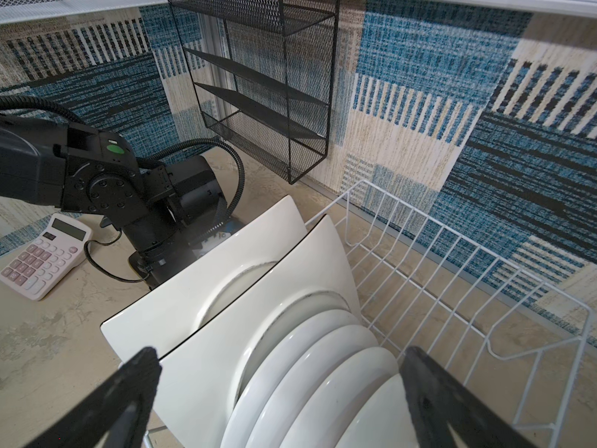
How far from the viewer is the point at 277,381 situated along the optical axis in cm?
20.4

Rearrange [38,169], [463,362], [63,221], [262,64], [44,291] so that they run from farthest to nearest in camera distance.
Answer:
[262,64] > [63,221] > [44,291] > [463,362] > [38,169]

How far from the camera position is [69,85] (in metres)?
0.489

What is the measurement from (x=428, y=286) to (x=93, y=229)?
69.4 centimetres

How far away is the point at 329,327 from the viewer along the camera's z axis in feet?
0.791

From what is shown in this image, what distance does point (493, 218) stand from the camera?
17.50 inches

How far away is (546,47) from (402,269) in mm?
338

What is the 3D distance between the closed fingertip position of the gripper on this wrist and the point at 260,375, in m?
0.128

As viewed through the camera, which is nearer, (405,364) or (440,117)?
(405,364)

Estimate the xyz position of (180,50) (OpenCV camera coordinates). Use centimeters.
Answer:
(-30.4, -41.5, 62.0)

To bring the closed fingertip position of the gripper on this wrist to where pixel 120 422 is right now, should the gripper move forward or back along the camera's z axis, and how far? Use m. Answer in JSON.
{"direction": "back", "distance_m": 0.018}

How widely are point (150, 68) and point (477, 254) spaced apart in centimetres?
80.7

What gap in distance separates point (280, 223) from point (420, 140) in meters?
0.326

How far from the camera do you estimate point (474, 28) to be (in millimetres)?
340

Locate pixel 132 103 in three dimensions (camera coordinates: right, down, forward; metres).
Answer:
(-0.413, -0.279, 0.592)

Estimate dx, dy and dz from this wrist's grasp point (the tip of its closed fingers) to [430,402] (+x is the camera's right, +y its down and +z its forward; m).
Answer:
(0.048, 0.003, -0.012)

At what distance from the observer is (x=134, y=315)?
0.647 feet

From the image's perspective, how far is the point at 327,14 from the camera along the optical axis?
1.267ft

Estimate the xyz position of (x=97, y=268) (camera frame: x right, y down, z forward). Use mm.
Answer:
(-389, 81, 461)

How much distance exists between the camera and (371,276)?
477 millimetres

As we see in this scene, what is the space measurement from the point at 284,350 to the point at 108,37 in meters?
0.674

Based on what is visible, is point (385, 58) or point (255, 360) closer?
point (255, 360)

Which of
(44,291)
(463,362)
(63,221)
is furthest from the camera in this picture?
(63,221)

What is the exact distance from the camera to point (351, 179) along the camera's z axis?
60.2 centimetres

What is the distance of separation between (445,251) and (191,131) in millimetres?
729

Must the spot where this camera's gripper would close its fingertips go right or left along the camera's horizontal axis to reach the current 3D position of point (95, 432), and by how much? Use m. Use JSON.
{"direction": "left", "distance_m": 0.045}
